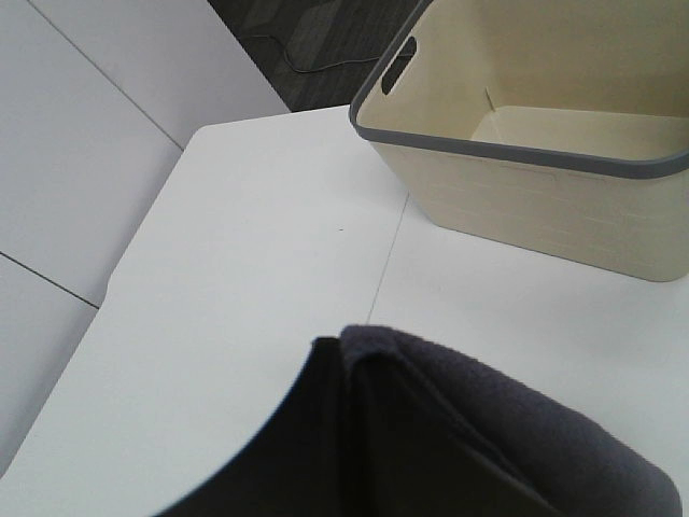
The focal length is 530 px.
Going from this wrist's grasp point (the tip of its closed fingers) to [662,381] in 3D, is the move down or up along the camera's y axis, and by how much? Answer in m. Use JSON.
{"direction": "down", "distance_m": 0.103}

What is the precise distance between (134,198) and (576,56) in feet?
2.790

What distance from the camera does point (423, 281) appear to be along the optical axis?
0.677 metres

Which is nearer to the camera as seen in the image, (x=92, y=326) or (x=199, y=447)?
(x=199, y=447)

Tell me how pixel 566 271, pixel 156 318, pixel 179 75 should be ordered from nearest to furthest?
pixel 566 271, pixel 156 318, pixel 179 75

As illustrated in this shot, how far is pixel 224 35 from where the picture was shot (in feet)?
4.409

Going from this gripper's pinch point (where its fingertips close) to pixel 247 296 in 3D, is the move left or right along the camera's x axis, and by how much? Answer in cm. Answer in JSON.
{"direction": "left", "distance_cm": 14.6}

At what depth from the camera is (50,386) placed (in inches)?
37.33

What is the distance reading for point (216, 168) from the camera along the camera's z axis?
1.053 metres

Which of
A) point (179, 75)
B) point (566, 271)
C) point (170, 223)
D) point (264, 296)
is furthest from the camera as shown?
point (179, 75)

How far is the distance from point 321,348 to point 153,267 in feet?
3.043

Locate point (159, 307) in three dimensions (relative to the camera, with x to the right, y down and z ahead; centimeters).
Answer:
(-30.8, 12.2, 90.2)

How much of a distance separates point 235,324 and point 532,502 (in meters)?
0.763

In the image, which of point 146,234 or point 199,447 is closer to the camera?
point 199,447

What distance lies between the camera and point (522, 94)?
2.408ft

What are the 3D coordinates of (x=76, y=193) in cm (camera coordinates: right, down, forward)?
(-48.9, -7.7, 98.7)

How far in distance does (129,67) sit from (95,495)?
0.787 m

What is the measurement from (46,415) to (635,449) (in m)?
0.862

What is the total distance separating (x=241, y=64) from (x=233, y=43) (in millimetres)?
55

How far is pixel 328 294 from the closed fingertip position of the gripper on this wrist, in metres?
0.623

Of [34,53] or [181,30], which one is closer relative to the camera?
[34,53]

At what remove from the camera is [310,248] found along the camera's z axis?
2.652 feet

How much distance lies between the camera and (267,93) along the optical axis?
4.904ft

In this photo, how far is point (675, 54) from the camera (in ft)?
1.852

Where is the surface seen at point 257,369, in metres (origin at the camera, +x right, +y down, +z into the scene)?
(-0.116, 0.184, 0.727)

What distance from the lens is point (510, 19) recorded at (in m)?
0.640

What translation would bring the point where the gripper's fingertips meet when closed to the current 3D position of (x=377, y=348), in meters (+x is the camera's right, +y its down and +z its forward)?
(0.007, -0.008, -0.010)
